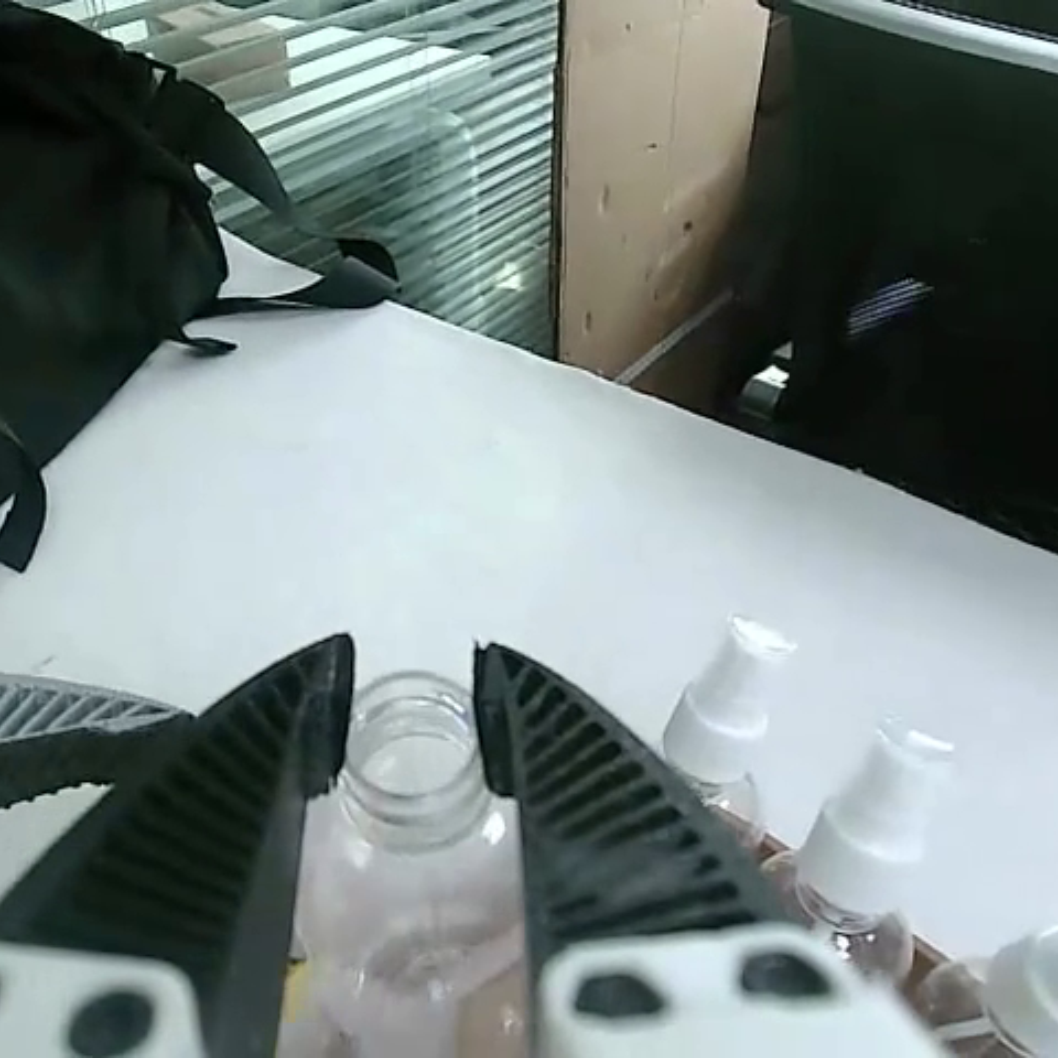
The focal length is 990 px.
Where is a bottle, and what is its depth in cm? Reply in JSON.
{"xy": [715, 732], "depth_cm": 24.3}
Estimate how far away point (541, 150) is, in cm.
109.7
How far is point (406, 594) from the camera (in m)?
0.48
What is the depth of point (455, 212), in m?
1.05
